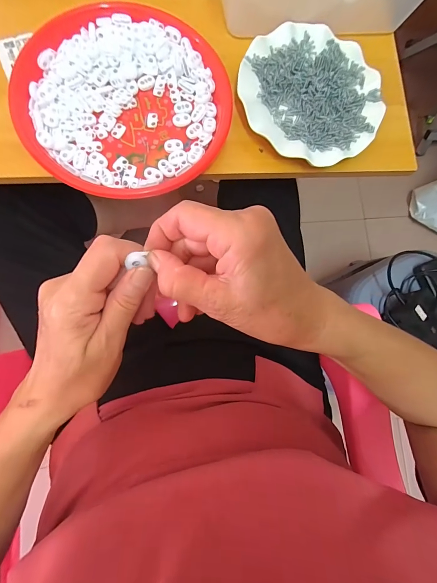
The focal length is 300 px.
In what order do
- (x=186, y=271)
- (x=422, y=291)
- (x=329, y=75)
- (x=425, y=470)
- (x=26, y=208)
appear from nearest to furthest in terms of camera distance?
1. (x=186, y=271)
2. (x=425, y=470)
3. (x=329, y=75)
4. (x=26, y=208)
5. (x=422, y=291)

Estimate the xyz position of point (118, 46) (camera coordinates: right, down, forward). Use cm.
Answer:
(-11.6, -28.5, 34.5)

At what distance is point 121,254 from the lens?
0.19 m

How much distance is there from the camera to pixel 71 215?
44.8 cm

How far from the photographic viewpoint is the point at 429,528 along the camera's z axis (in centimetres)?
17.7

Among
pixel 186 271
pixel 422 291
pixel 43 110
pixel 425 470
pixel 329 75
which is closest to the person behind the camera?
pixel 186 271

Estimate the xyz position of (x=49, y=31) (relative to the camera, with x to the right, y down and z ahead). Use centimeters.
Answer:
(-19.0, -29.2, 33.3)

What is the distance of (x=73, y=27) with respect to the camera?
0.34 m

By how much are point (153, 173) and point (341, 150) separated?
0.743 ft

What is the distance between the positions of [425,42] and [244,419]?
3.611ft

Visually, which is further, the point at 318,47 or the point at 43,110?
the point at 318,47

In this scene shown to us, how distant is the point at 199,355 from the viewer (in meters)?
0.42

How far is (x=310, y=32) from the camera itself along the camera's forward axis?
1.221 ft

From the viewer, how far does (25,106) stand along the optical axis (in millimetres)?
327

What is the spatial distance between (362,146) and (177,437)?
0.38 meters

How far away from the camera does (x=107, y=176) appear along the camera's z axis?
33.9cm

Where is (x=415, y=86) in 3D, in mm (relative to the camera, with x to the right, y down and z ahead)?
(584, -606, 877)

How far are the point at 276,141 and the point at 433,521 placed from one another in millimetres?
369

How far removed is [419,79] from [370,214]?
0.41m

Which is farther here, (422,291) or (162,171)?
(422,291)

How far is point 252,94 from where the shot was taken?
36.1cm

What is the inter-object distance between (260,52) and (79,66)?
0.21 m

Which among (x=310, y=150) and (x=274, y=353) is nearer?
(x=310, y=150)
